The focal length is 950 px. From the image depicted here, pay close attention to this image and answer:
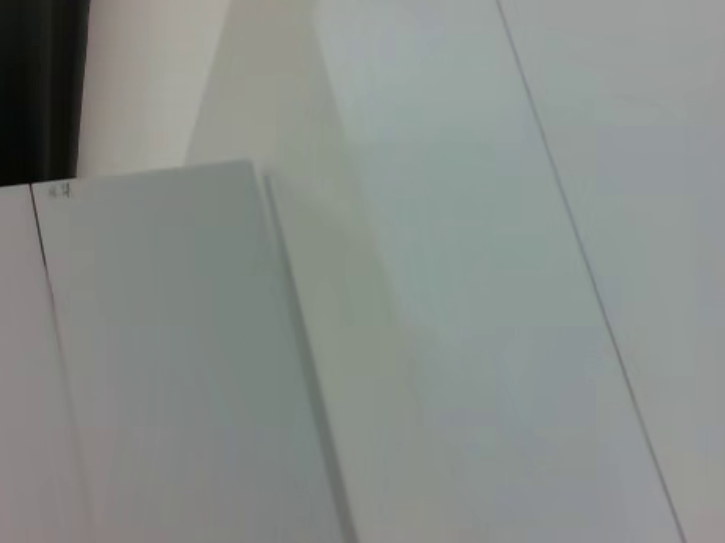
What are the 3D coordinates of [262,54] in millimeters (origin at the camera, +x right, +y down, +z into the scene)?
(-155, -340, 1516)

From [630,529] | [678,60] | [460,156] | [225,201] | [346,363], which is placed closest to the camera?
[678,60]

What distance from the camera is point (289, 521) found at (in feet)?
4.751

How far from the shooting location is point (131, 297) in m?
1.548

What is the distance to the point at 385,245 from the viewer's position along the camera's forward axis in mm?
1133

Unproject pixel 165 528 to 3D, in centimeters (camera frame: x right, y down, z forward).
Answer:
(-29.3, 38.3, 142.6)

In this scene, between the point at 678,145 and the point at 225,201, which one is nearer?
the point at 678,145

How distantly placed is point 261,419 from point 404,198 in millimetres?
573

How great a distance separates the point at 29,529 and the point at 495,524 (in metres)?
0.759

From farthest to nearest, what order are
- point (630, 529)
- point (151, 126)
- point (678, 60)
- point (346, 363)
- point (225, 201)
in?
point (151, 126) > point (225, 201) > point (346, 363) > point (630, 529) > point (678, 60)

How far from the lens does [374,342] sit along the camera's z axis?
125.8 cm

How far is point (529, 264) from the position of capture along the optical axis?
856 millimetres

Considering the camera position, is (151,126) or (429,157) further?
(151,126)

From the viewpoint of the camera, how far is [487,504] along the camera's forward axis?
0.988m

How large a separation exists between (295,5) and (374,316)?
0.455 meters

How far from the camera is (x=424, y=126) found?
3.297 ft

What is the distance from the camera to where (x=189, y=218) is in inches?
63.26

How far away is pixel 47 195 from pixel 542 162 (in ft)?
3.357

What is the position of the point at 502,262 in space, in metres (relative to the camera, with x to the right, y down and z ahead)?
(0.133, -0.008, 0.897)

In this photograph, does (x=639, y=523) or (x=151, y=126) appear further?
(x=151, y=126)

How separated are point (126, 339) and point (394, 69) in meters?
0.703

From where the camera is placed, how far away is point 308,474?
1.476m

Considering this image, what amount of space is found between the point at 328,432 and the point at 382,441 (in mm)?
236
